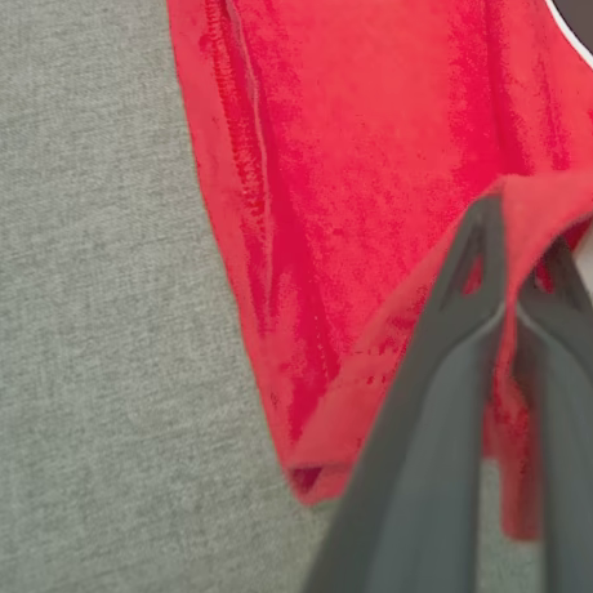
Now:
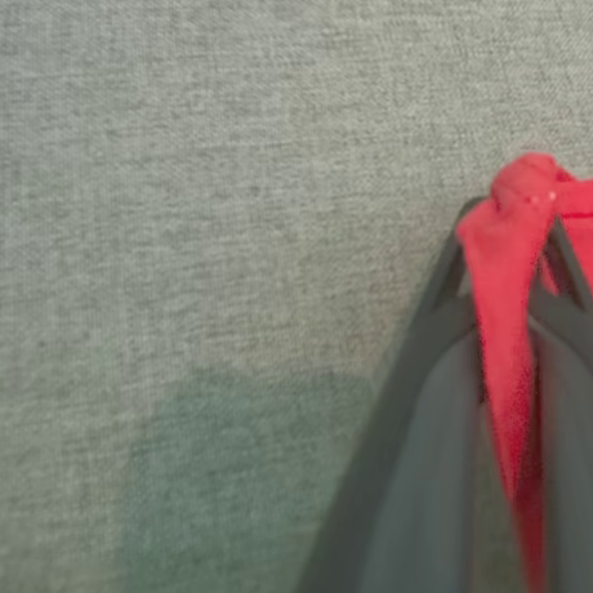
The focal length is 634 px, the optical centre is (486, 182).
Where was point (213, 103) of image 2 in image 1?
out of view
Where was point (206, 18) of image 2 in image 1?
out of view
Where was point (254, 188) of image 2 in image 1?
[107, 11]
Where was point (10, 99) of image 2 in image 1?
out of view
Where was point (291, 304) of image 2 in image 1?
[124, 61]
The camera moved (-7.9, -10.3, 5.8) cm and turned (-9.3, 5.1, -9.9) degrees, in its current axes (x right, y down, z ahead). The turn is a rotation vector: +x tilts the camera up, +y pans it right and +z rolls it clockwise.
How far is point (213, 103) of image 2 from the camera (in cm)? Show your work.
Match in image 1: out of view, so can't triangulate
Estimated depth ≈ 11.3 cm
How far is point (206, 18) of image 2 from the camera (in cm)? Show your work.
Match in image 1: out of view, so can't triangulate
Estimated depth ≈ 11.7 cm
